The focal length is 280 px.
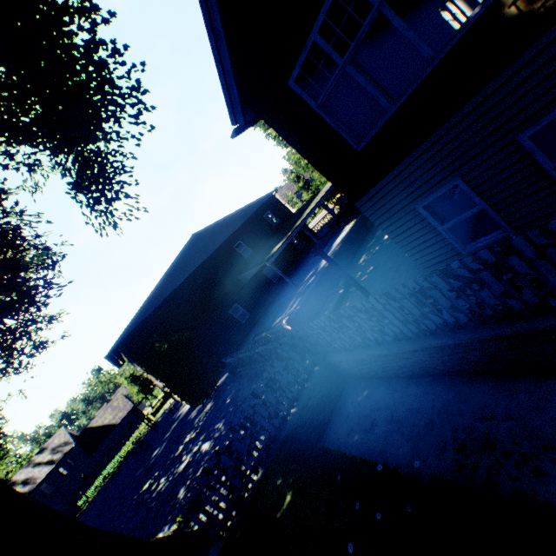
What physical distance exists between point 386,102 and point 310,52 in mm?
2887

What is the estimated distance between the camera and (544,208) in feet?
16.3

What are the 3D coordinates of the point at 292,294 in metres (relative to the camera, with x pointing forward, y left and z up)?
(20.34, -1.05, -1.18)

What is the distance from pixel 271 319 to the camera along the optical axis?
20016 mm

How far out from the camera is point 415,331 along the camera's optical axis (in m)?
5.34

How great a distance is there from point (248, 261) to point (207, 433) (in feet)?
50.6

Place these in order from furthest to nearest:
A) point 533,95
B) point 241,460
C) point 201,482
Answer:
1. point 241,460
2. point 201,482
3. point 533,95

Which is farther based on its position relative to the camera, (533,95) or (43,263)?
(43,263)

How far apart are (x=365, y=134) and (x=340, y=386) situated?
24.2 feet

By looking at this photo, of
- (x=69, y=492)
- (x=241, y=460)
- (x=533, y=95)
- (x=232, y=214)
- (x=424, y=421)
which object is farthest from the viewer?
(x=69, y=492)

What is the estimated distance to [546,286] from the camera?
11.3 feet

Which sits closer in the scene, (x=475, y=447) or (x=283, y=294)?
(x=475, y=447)

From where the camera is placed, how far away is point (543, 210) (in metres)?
5.00

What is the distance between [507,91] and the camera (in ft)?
13.8

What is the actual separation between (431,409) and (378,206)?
178 inches

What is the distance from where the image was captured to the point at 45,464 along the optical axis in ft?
162

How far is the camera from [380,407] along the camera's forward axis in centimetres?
653

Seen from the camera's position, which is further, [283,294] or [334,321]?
[283,294]

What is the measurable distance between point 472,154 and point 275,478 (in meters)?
7.60

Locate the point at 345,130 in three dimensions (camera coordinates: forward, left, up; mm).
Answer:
(5938, -1438, 3145)

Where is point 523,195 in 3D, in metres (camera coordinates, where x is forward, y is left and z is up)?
(5.00, -4.41, 1.49)

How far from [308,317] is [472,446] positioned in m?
10.2

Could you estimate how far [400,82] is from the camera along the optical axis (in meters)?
10.1
